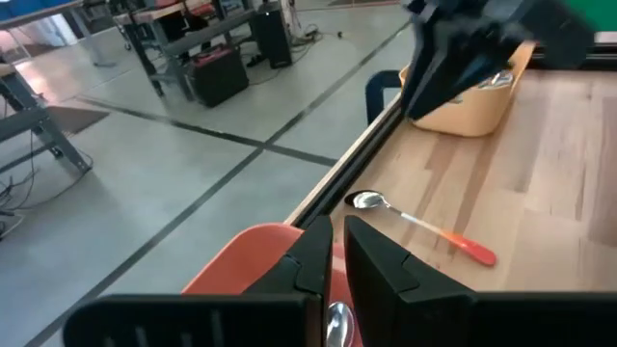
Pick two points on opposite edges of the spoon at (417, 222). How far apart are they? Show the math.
Real span ~ 16.2 cm
Edge pixels: (351, 193), (496, 257)
Span in pixels = sqrt((496 - 351)**2 + (257 - 193)**2) = 158 px
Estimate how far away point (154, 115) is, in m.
3.036
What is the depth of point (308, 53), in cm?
359.5
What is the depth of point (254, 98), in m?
2.897
